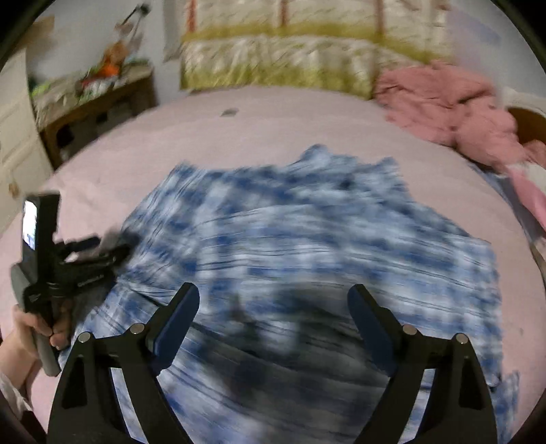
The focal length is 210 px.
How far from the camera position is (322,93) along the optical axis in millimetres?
841

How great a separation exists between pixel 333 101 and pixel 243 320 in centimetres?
87.6

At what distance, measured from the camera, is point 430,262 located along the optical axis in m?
0.201

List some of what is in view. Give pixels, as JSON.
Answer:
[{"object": "shirt", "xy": [307, 232]}]

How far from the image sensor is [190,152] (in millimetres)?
416

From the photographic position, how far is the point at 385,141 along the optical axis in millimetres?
474

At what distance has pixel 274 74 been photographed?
0.940 meters

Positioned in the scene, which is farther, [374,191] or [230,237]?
[374,191]

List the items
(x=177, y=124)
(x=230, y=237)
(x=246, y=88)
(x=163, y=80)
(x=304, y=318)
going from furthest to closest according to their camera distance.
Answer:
(x=163, y=80) → (x=246, y=88) → (x=177, y=124) → (x=230, y=237) → (x=304, y=318)

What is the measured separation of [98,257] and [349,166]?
0.393 meters

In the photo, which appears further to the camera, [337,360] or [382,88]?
[382,88]

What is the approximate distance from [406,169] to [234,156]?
366 mm

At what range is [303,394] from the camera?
110 mm

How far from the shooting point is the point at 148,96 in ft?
3.888

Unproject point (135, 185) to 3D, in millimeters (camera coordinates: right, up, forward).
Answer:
(-266, 84, 341)

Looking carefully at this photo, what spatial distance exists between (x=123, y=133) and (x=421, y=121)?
3.792ft

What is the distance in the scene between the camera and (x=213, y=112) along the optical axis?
63.0cm

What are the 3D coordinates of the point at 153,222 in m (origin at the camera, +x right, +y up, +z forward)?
(-0.155, 0.008, 0.244)
